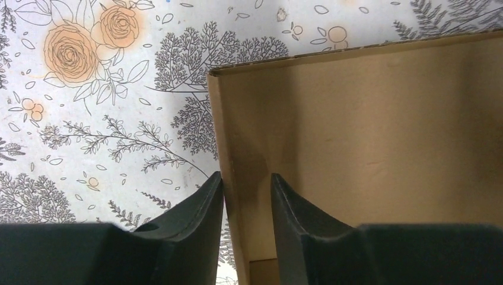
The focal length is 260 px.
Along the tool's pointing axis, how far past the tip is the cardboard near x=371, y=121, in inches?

1.4 inches.

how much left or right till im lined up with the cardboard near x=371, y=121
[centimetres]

It comes to 7.8 centimetres to the right.

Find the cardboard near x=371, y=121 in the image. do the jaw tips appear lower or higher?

In the image, the jaw tips appear lower than the cardboard near x=371, y=121.

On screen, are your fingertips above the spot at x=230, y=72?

No.

